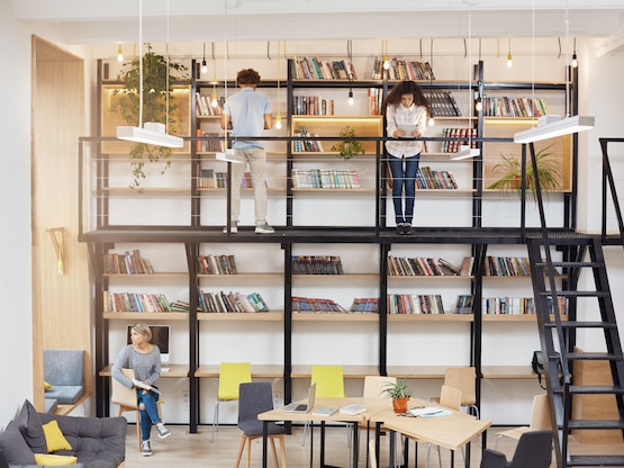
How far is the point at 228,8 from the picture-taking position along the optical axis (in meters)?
7.52

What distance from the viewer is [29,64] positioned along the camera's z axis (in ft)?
24.9

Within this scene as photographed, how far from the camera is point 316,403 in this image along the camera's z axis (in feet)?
24.9

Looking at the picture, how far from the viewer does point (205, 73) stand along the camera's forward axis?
31.1 ft

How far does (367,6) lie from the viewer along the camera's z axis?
739 cm

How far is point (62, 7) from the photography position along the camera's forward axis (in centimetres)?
752

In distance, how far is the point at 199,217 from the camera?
9554 mm

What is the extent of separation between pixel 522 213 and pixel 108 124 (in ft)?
15.4

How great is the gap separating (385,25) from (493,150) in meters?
2.02

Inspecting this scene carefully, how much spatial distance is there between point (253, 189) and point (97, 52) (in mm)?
2353

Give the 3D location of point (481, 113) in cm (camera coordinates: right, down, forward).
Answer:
(188, -134, 914)

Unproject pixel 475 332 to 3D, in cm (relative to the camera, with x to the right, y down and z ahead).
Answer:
(181, 109, 919)

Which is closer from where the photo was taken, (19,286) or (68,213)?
(19,286)

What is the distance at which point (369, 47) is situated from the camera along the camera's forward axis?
9489 millimetres

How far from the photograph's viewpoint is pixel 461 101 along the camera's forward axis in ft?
30.7

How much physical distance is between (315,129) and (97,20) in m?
2.71

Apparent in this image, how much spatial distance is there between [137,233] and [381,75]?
3.19 meters

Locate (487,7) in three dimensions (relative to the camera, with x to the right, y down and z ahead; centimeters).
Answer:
(156, -201, 733)

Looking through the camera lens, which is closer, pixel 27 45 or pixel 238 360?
pixel 27 45

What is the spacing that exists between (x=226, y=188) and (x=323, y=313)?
1.75 meters

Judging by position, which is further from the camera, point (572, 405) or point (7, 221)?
point (572, 405)
